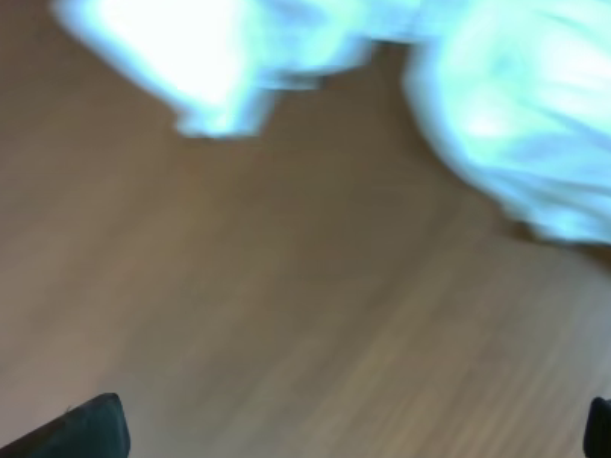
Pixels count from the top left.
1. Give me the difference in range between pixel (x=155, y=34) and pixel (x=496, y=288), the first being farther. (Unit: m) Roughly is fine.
Around 0.05 metres deeper.
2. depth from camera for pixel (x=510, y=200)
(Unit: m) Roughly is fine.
0.25 metres from the camera.
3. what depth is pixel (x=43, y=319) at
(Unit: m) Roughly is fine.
Looks like 0.29 metres.
